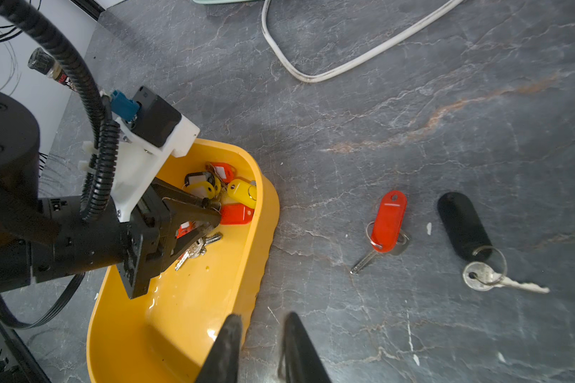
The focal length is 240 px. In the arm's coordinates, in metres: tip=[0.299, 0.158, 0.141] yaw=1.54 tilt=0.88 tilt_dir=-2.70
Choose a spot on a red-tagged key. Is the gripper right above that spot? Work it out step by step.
Red-tagged key: pixel (388, 222)
Going straight down, the gripper lands at: (337, 287)
Gap right in the image ≈ 0.047 m
Gap up in the image ≈ 0.048 m
Image right, in the arm's axes = (cos(yaw), sin(yaw)) = (cos(1.54), sin(1.54)) = (0.031, 1.000)
Image up, in the arm's axes = (-sin(yaw), cos(yaw)) = (-1.000, 0.031)
Move = gap right · image right + gap up · image up = 0.047 · (0.031, 1.000) + 0.048 · (-1.000, 0.031) = (-0.047, 0.048) m
Goal = tip + move = (0.299, 0.158) + (-0.047, 0.048) = (0.252, 0.206) m
Distance to move = √((-0.047)² + 0.048²) = 0.067 m
Lined up (within 0.02 m)? 0.067 ≥ 0.02, so no
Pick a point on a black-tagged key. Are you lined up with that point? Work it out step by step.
Black-tagged key: pixel (462, 225)
Going straight down, the gripper lands at: (337, 287)
Gap right in the image ≈ 0.094 m
Gap up in the image ≈ 0.044 m
Image right, in the arm's axes = (cos(yaw), sin(yaw)) = (cos(1.54), sin(1.54)) = (0.031, 1.000)
Image up, in the arm's axes = (-sin(yaw), cos(yaw)) = (-1.000, 0.031)
Move = gap right · image right + gap up · image up = 0.094 · (0.031, 1.000) + 0.044 · (-1.000, 0.031) = (-0.041, 0.095) m
Goal = tip + move = (0.299, 0.158) + (-0.041, 0.095) = (0.258, 0.253) m
Distance to move = √((-0.041)² + 0.095²) = 0.103 m
Lined up (within 0.02 m)? 0.103 ≥ 0.02, so no
